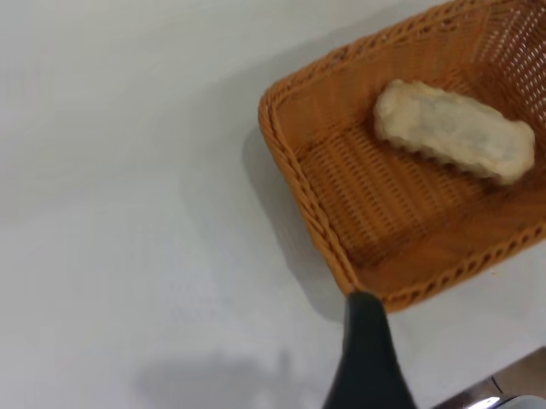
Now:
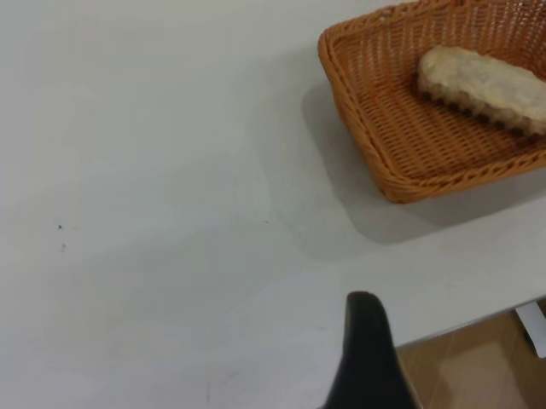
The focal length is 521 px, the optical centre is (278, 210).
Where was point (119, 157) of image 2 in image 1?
[28, 246]
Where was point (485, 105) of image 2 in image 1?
[451, 160]
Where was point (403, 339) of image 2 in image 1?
out of view
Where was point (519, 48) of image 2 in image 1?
[488, 62]
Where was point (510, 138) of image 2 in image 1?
[477, 184]
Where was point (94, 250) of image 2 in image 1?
[15, 375]
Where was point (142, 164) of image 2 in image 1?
[58, 254]
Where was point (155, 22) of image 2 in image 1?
[50, 47]
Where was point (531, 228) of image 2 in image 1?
[497, 287]
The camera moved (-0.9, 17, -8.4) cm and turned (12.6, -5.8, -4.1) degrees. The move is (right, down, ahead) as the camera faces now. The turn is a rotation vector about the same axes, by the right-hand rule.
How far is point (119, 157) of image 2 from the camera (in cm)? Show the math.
In image 1: (28, 246)
Lens distortion: small
Without the rotation = (28, 246) rotated by (-12.6, 5.8, 4.1) degrees = (77, 344)
Disparity in y = 344 - 157 = 187 px
Pixels from centre = 344 - 210 = 134 px
Depth = (focal length · move down - pixels from centre · move ahead) / disparity = (521 · 17 - 134 · (-8.4)) / 187 = (8857 - (-1125.6)) / 187 = 9982.6 / 187 = 53.4 cm
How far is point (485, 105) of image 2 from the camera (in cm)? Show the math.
In image 1: (451, 160)
Lens distortion: small
Without the rotation = (451, 160) rotated by (-12.6, 5.8, 4.1) degrees = (512, 290)
Disparity in y = 290 - 105 = 185 px
Pixels from centre = 290 - 210 = 80 px
Depth = (focal length · move down - pixels from centre · move ahead) / disparity = (521 · 17 - 80 · (-8.4)) / 185 = (8857 - (-672)) / 185 = 9529 / 185 = 51.5 cm
